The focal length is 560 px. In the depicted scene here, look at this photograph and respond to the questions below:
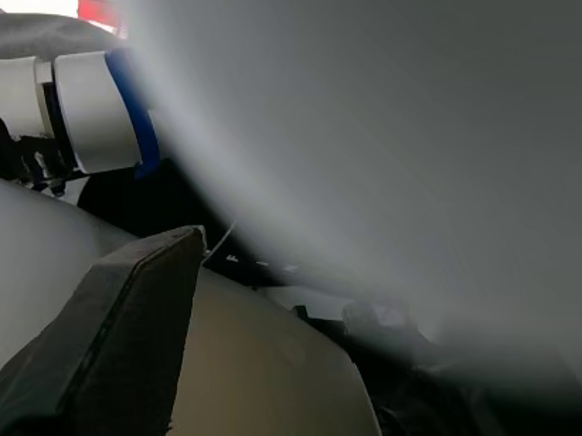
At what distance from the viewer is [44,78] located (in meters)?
0.31

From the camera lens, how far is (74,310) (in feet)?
0.25

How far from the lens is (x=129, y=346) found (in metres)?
0.07

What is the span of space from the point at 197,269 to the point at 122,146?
23.6 centimetres

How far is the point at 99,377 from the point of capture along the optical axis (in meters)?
0.07

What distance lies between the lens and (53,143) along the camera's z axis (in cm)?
31.2

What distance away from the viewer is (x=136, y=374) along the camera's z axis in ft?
0.25

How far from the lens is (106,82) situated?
1.027 ft

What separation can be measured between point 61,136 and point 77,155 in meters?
0.01

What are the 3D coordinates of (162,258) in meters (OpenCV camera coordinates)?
(-0.019, 0.006, 0.087)

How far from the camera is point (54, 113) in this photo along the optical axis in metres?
0.31

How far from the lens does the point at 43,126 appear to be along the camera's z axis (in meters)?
0.30

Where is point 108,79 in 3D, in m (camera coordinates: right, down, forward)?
(-0.100, -0.076, 0.314)

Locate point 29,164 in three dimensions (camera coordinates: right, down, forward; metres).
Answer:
(-0.142, -0.029, 0.316)
